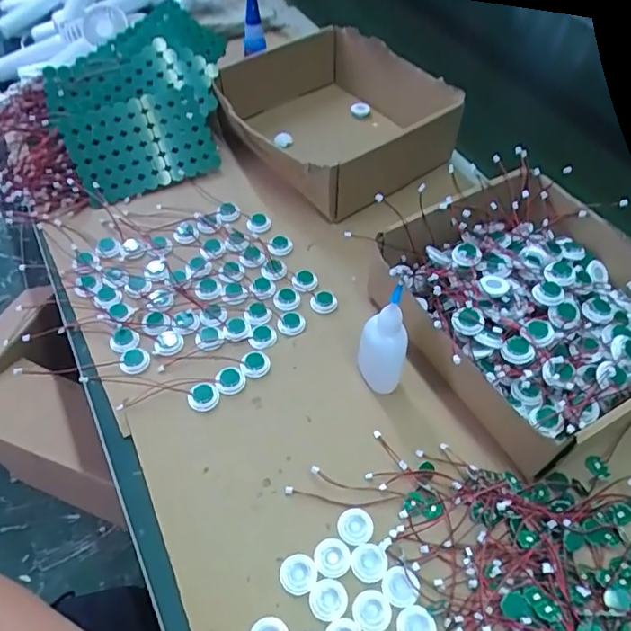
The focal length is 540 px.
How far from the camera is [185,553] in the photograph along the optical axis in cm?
34.8

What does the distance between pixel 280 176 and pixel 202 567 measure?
0.35 metres

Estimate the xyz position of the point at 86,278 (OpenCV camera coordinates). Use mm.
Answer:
(-198, -32, 470)

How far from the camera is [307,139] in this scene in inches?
24.72

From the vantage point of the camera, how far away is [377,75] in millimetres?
619

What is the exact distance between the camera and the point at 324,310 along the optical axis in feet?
1.54

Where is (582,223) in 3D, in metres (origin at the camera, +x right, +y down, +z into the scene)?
(0.226, -0.078, 0.461)

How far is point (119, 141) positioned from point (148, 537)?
1.255 ft

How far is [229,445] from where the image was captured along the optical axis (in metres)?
0.39

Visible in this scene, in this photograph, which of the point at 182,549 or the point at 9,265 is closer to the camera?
the point at 182,549

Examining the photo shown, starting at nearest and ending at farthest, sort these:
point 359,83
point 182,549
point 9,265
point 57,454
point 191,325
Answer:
point 182,549 < point 191,325 < point 359,83 < point 57,454 < point 9,265

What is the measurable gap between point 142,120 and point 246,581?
44.4 centimetres

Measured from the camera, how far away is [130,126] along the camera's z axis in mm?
555

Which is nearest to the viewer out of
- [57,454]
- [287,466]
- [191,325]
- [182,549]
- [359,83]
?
[182,549]

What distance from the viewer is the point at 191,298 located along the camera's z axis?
468mm

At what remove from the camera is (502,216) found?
0.48m

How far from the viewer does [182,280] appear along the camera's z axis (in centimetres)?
47.8

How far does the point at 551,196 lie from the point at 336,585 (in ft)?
1.19

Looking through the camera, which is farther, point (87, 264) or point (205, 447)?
point (87, 264)

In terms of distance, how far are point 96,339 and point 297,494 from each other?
0.690 feet

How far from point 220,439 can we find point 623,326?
312 millimetres

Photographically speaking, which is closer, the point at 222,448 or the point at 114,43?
the point at 222,448

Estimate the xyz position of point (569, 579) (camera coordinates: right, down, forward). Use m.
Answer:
(0.157, 0.163, 0.336)
